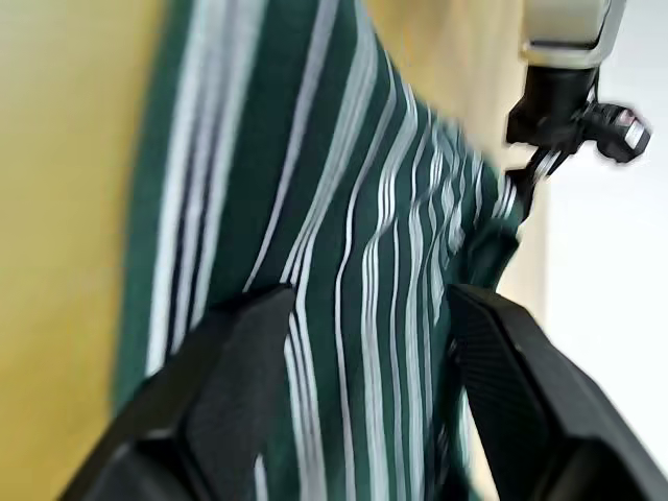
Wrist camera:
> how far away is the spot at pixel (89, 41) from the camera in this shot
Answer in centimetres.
Approximately 7 centimetres.
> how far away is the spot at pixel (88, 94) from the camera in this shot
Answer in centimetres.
Approximately 8 centimetres.
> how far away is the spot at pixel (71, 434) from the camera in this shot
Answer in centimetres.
Approximately 8 centimetres.
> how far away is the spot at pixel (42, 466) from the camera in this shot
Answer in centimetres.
Approximately 7 centimetres.
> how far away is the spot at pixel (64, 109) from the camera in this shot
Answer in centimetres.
Approximately 7 centimetres.
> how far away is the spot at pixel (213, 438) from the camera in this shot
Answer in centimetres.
Approximately 6 centimetres.
